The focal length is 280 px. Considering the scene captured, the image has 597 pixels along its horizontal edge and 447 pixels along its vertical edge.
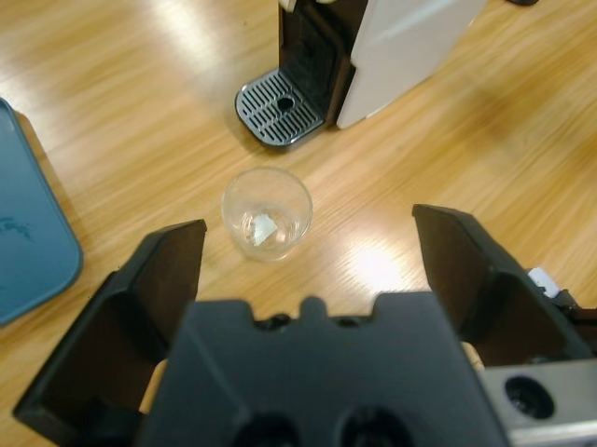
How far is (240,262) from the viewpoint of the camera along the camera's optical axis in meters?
0.288

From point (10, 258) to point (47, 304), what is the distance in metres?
0.057

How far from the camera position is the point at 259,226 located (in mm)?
296

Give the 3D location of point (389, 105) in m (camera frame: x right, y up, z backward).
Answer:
(0.108, 0.174, -0.354)

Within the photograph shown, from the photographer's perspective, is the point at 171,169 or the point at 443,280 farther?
the point at 171,169

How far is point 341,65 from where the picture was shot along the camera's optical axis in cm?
23.2

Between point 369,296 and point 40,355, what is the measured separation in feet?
1.047

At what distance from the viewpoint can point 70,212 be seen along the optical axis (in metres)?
0.274

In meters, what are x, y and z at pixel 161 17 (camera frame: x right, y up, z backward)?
(-0.175, 0.274, -0.332)

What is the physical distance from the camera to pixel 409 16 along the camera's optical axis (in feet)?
0.701

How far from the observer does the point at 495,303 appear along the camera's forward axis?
77 millimetres

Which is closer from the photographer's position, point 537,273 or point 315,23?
point 315,23

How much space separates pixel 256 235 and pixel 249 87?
0.164 m

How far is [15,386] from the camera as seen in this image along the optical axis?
0.776 feet

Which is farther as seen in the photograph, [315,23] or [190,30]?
[190,30]

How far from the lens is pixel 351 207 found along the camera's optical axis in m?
0.318

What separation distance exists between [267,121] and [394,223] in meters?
0.183
